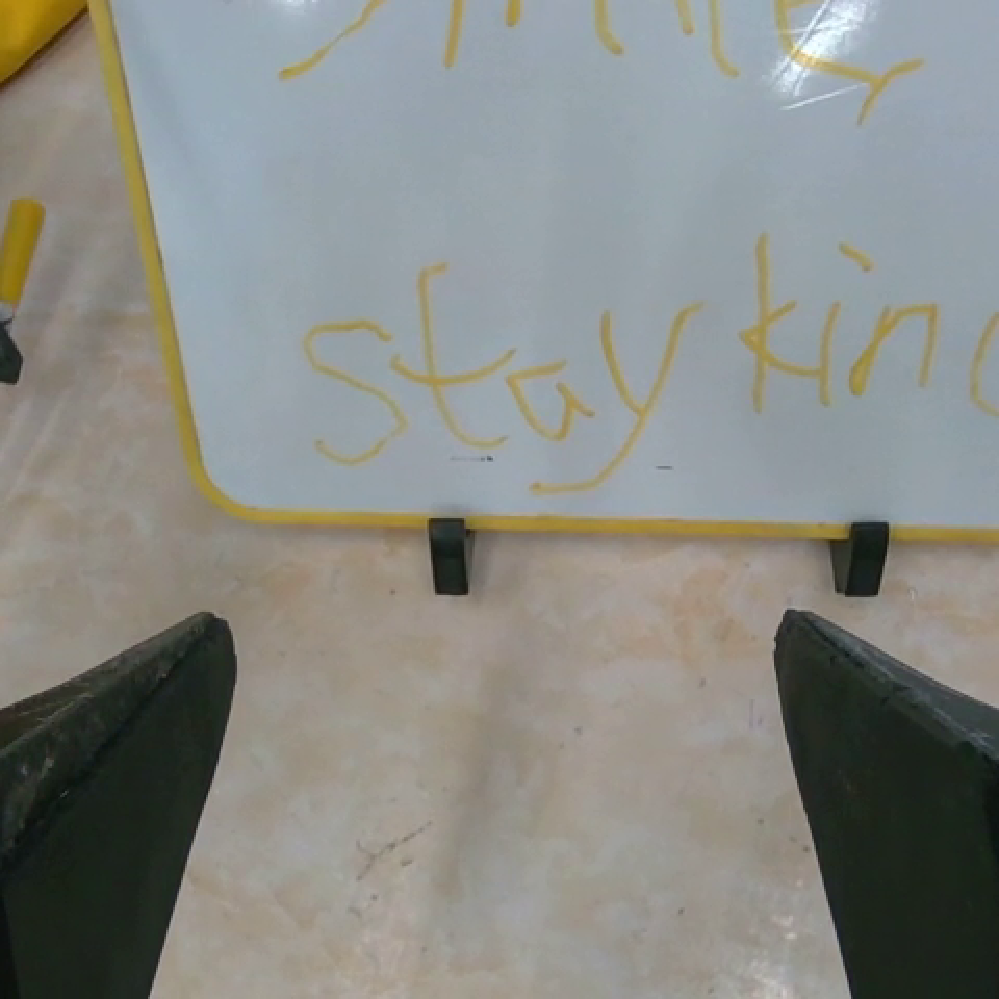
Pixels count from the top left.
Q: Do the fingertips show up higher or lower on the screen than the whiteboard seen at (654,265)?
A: lower
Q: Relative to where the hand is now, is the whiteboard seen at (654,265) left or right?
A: right
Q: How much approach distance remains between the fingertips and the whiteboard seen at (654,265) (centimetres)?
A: 16.1
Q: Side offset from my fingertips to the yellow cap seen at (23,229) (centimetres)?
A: left: 19.6
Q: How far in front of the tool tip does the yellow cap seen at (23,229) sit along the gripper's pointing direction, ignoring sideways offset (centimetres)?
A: 23.2
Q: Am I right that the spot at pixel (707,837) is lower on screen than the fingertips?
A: yes
